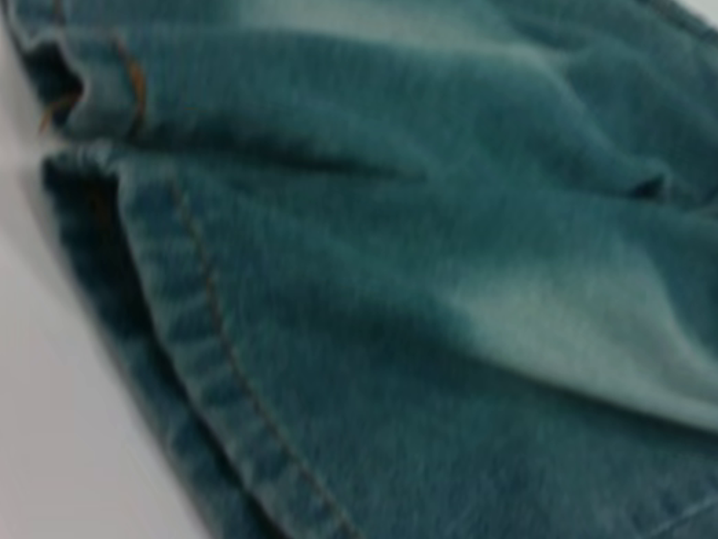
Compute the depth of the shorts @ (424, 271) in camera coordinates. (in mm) roughly 269 mm
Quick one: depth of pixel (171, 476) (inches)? roughly 7.6 in
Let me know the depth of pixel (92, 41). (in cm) roughly 22.0 cm
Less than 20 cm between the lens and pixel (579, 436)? no
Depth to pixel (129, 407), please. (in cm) roughly 19.6 cm
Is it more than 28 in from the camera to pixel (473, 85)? no
